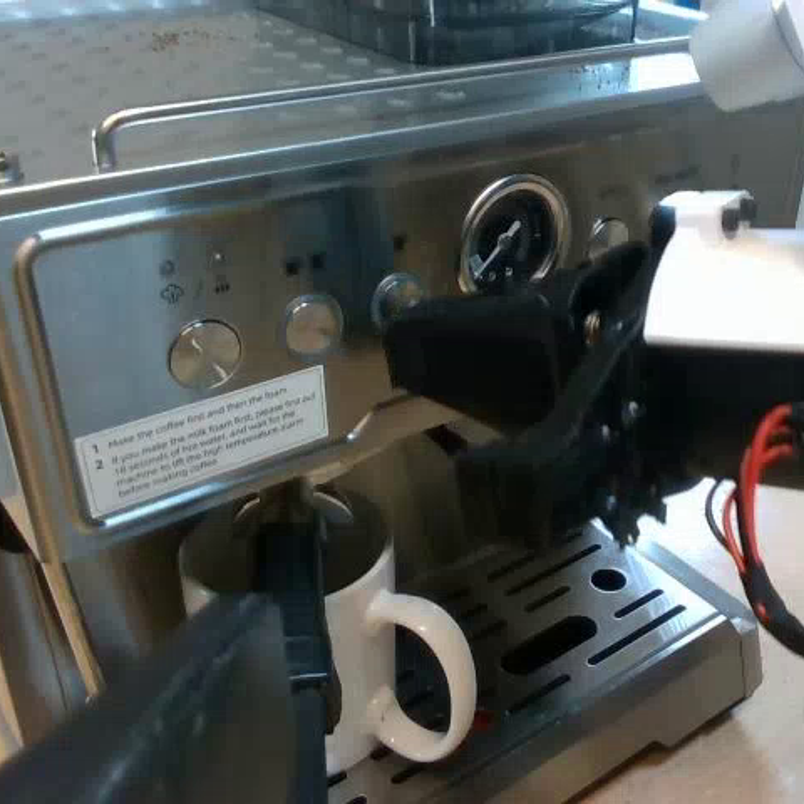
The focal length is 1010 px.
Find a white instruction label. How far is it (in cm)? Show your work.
Location: (201, 444)
Opposite edges: (81, 479), (325, 402)
Size in pixels = √((325 − 81)² + (479 − 402)²) = 256 px
Real size ≈ 6.8 cm
Depth = focal length × real size ÷ size in pixels = 1010 × 6.8 ÷ 256 = 26.8 cm
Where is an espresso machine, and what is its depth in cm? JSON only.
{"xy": [143, 285], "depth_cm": 24.5}
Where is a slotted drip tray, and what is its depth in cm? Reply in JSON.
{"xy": [662, 628], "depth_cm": 49.8}
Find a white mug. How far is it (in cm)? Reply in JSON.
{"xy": [357, 587], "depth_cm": 37.4}
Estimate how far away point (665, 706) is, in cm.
48.0
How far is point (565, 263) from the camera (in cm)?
33.8
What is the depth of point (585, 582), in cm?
52.6
